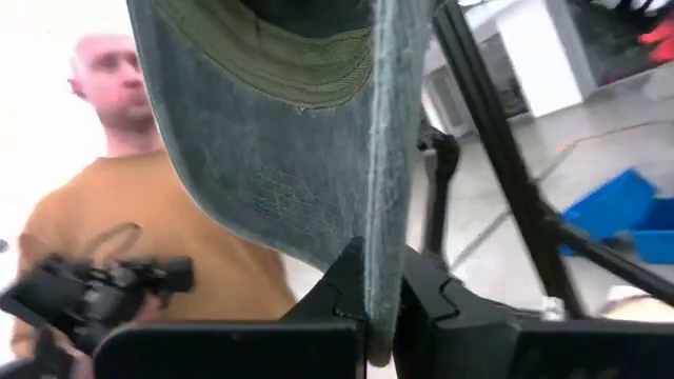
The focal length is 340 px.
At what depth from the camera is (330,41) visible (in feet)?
0.44

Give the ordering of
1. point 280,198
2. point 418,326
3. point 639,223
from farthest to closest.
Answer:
1. point 639,223
2. point 280,198
3. point 418,326

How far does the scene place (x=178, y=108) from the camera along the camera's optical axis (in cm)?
14.6

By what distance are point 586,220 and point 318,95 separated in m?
2.40

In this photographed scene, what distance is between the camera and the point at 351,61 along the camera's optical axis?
0.13m

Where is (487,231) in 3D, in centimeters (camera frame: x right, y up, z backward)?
(135.4, -35.4, -306.9)

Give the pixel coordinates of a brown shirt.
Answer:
[116,242]

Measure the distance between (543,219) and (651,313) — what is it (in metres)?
0.25

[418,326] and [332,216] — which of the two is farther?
[332,216]

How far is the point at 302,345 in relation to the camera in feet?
0.11

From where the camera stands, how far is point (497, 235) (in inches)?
117.03

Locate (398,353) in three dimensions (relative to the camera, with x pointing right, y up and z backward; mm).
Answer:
(14, -37, -77)

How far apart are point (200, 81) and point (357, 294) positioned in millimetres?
121

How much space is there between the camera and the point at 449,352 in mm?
52

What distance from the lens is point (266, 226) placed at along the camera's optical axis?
0.16 m

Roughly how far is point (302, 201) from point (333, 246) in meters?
0.02

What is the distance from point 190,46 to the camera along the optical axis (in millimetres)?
140

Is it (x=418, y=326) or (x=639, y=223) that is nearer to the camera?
(x=418, y=326)
